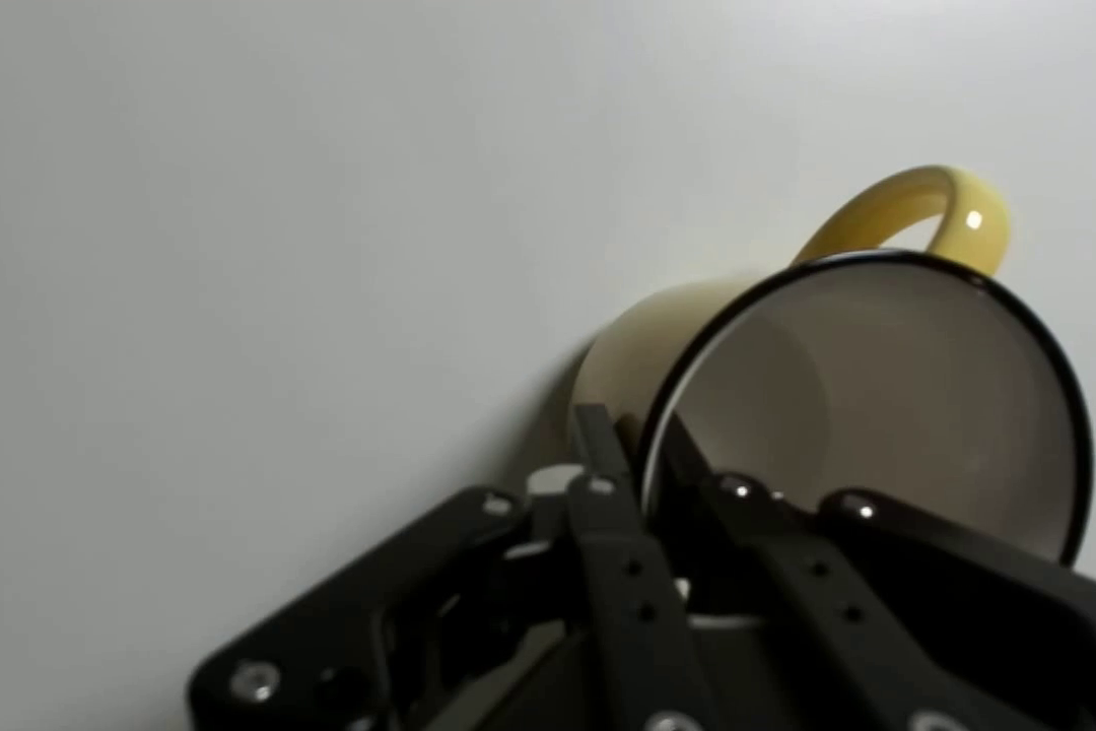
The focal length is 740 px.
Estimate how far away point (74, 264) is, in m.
0.21
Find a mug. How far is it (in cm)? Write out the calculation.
Location: (863, 372)
Edge pixels: (617, 319), (1071, 373)
Size in the image = √((1071 - 617)² + (373 - 319)²) = 457 px
Physical size ≈ 10.4 cm
Depth = focal length × physical size / size in the image = 740 × 10.4 / 457 = 16.8 cm
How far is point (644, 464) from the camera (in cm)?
13.7
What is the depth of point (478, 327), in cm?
22.4
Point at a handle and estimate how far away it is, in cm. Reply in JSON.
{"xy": [926, 191], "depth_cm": 16.0}
